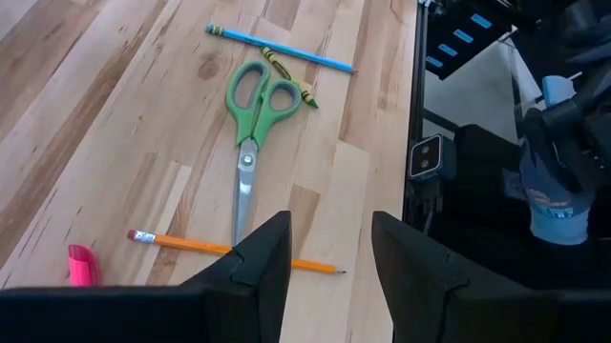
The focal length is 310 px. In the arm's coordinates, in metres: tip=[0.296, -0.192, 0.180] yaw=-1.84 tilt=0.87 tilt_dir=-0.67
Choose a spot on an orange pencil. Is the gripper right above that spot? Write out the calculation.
Orange pencil: at (166, 241)
Spot straight below the gripper: (229, 278)
Error right in the picture ~ -0.053 m
Error up in the picture ~ 0.025 m
Picture right, in the arm's axes = (cos(yaw), sin(yaw)) = (cos(-1.84), sin(-1.84)) = (-0.266, -0.964)
Picture up, in the arm's axes = (-sin(yaw), cos(yaw)) = (0.964, -0.266)
Move = error right * picture right + error up * picture up = -0.053 * (-0.266, -0.964) + 0.025 * (0.964, -0.266) = (0.038, 0.044) m
Goal = tip + move = (0.296, -0.192) + (0.038, 0.044) = (0.334, -0.148) m
Distance to move = sqrt(0.038**2 + 0.044**2) = 0.058 m
Lined up (within 0.02 m)? 0.058 >= 0.02, so no
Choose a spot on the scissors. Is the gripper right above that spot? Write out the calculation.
Scissors: at (255, 122)
Spot straight below the gripper: (229, 278)
Error right in the picture ~ 0.007 m
Error up in the picture ~ 0.149 m
Picture right, in the arm's axes = (cos(yaw), sin(yaw)) = (cos(-1.84), sin(-1.84)) = (-0.266, -0.964)
Picture up, in the arm's axes = (-sin(yaw), cos(yaw)) = (0.964, -0.266)
Move = error right * picture right + error up * picture up = 0.007 * (-0.266, -0.964) + 0.149 * (0.964, -0.266) = (0.142, -0.046) m
Goal = tip + move = (0.296, -0.192) + (0.142, -0.046) = (0.438, -0.238) m
Distance to move = sqrt(0.142**2 + (-0.046)**2) = 0.149 m
Lined up (within 0.02 m)? 0.149 >= 0.02, so no
